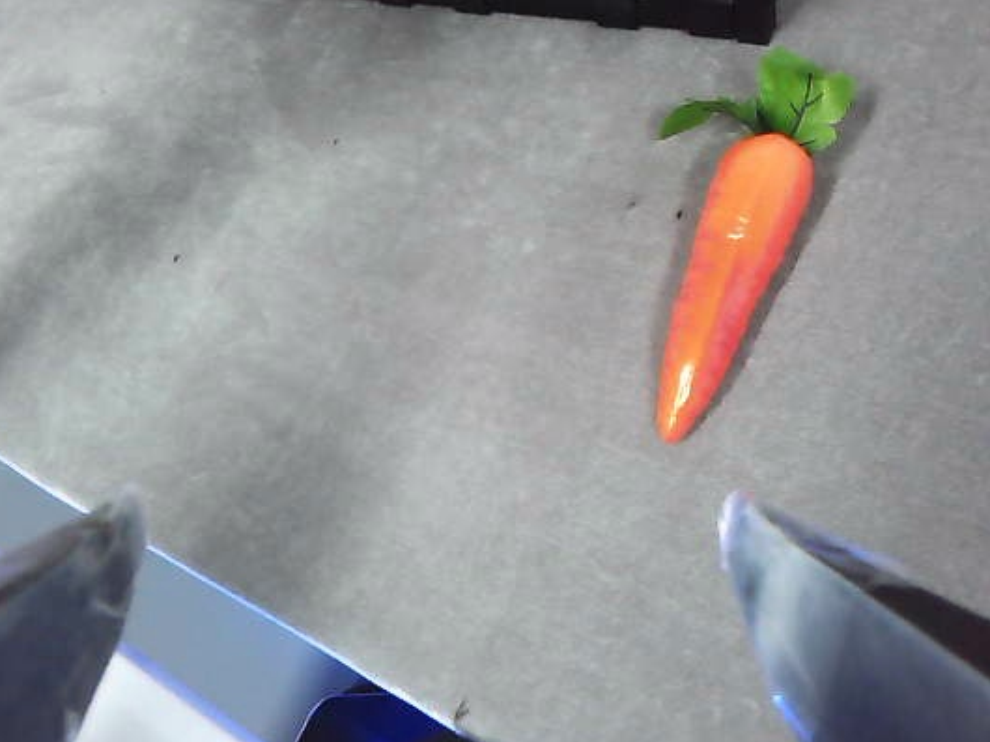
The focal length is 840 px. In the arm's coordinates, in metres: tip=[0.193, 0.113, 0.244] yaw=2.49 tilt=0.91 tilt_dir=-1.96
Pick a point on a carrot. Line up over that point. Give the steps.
Carrot: pixel (735, 283)
Spot straight below the gripper: (629, 696)
Gap right in the image ~ 0.065 m
Gap up in the image ~ 0.158 m
Image right, in the arm's axes = (cos(yaw), sin(yaw)) = (cos(2.49), sin(2.49)) = (-0.795, 0.606)
Image up, in the arm's axes = (-sin(yaw), cos(yaw)) = (-0.606, -0.795)
Move = gap right * image right + gap up * image up = 0.065 * (-0.795, 0.606) + 0.158 * (-0.606, -0.795) = (-0.147, -0.086) m
Target = tip + move = (0.193, 0.113) + (-0.147, -0.086) = (0.046, 0.027) m
Length of the move = sqrt((-0.147)**2 + (-0.086)**2) = 0.170 m
Lined up before the move (within 0.02 m)? 0.170 >= 0.02, so no
